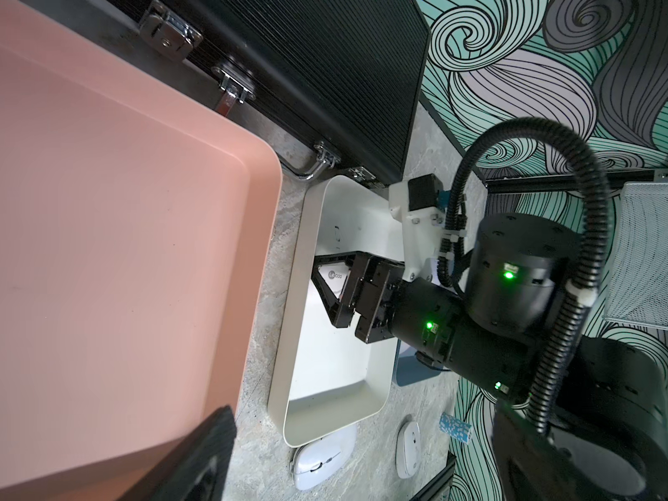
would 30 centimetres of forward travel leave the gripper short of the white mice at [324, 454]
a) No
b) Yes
a) No
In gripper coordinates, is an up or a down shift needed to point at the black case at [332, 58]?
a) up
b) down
a) up
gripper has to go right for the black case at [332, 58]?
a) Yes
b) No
b) No
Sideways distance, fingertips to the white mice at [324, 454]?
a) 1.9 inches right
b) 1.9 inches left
b) 1.9 inches left
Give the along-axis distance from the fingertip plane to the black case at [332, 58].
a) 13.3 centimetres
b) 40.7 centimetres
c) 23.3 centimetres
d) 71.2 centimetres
c) 23.3 centimetres
